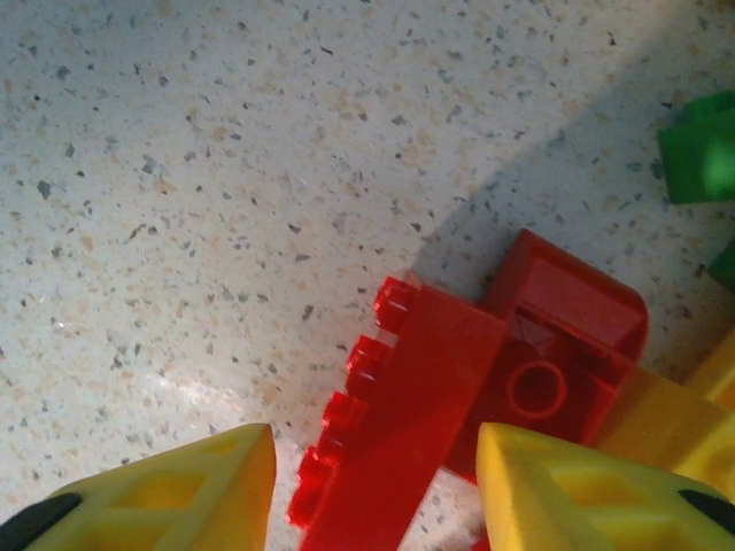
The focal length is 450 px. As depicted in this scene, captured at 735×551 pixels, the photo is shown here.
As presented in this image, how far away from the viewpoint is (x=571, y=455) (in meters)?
0.074

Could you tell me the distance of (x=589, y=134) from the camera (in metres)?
0.113

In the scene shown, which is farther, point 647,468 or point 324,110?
point 324,110

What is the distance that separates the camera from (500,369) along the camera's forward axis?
0.320 ft

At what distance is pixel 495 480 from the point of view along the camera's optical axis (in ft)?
0.267

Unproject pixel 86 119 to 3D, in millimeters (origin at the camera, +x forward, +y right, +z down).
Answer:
(110, -70, -40)

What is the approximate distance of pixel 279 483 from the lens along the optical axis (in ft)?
0.403

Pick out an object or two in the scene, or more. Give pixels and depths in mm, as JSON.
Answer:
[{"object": "tilted red lego", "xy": [402, 380], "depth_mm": 88}]

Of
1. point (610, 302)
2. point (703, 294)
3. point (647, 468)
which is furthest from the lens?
point (703, 294)

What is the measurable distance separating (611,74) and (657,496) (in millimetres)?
98

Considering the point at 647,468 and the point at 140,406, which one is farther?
the point at 140,406

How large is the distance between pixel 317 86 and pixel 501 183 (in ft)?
0.170

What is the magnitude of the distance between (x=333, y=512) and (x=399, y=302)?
0.045 m

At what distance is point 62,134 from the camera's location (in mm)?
111

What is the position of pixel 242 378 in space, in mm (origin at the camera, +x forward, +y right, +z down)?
(119, -33, 26)

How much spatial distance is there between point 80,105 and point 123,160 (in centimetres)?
1.6

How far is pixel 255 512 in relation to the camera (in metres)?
0.078

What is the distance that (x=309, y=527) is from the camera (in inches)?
3.63
